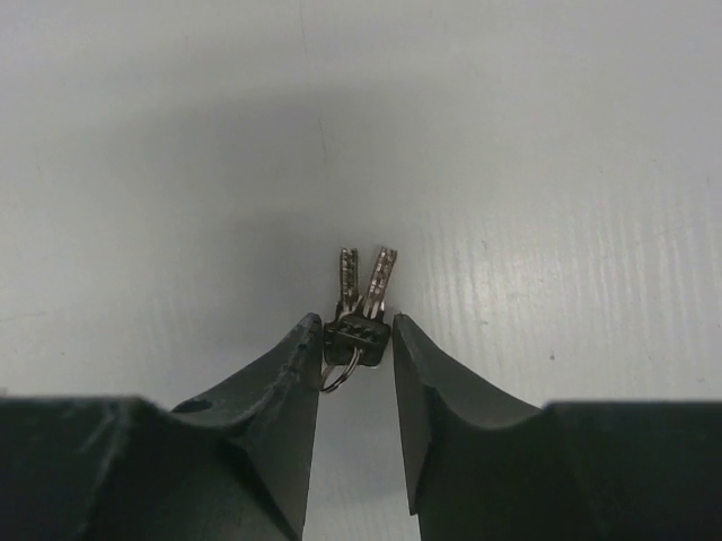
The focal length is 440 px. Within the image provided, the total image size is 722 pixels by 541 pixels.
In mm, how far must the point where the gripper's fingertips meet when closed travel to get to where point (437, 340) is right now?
28

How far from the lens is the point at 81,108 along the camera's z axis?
0.147 m

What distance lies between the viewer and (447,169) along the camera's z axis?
148 mm

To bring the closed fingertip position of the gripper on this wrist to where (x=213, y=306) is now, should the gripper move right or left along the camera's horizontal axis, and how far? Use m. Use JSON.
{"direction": "left", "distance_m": 0.050}

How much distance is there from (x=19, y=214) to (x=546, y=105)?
0.601ft

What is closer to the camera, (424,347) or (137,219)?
(424,347)

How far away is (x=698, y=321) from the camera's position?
5.92 inches

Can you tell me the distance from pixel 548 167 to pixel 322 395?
110 millimetres

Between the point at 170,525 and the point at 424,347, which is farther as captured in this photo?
the point at 424,347

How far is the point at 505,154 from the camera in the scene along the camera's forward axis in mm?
147

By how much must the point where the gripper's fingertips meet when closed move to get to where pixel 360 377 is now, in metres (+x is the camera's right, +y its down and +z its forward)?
(0.001, 0.018, 0.003)

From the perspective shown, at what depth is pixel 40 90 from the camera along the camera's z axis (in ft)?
0.482

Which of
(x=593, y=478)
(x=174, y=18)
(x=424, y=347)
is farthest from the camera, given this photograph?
(x=174, y=18)

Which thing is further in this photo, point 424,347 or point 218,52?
point 218,52

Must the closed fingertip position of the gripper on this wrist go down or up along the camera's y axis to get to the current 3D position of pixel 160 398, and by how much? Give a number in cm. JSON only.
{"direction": "down", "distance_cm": 2.6}

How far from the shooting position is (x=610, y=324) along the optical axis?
0.151m

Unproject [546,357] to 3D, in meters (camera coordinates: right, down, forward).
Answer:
(0.064, 0.029, 0.152)

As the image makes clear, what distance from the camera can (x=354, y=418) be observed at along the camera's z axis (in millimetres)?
154

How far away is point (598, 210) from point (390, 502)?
12.5 cm

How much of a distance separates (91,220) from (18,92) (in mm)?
49

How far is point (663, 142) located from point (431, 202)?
0.266ft

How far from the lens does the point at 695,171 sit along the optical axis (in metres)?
0.147

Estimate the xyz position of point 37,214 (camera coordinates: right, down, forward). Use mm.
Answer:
(-112, -20, 150)

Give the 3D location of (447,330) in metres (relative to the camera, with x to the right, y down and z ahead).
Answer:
(0.029, 0.020, 0.151)

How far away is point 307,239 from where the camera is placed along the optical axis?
0.490 ft

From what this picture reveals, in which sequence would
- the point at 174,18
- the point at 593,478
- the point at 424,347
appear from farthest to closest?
1. the point at 174,18
2. the point at 424,347
3. the point at 593,478
